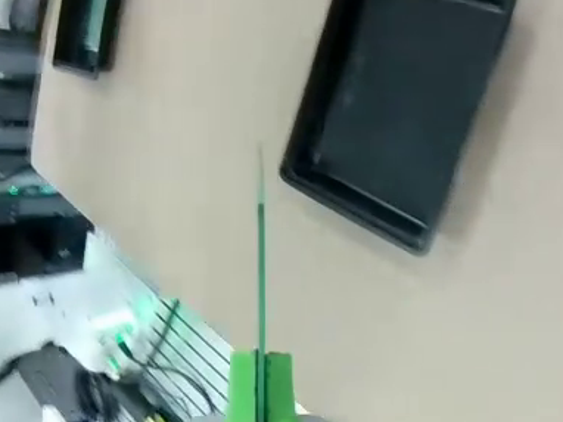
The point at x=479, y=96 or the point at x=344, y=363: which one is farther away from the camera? the point at x=344, y=363
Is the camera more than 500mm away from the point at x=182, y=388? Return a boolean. true
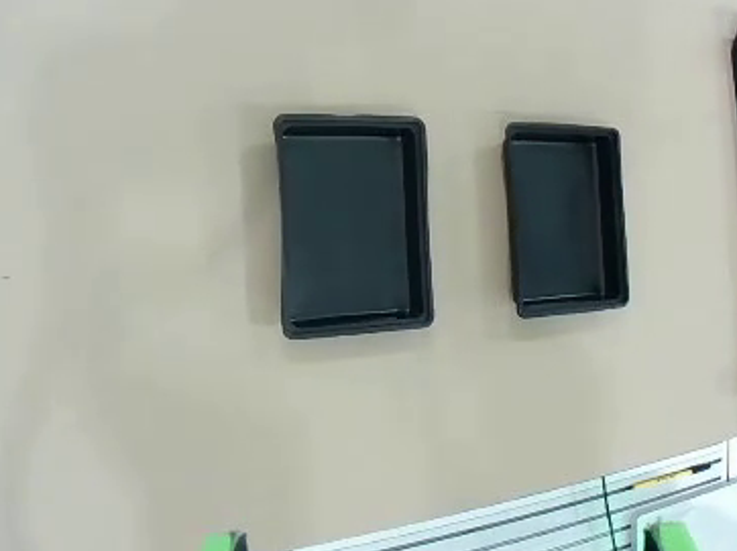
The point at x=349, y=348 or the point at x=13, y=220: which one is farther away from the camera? the point at x=349, y=348
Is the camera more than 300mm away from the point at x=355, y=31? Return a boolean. true
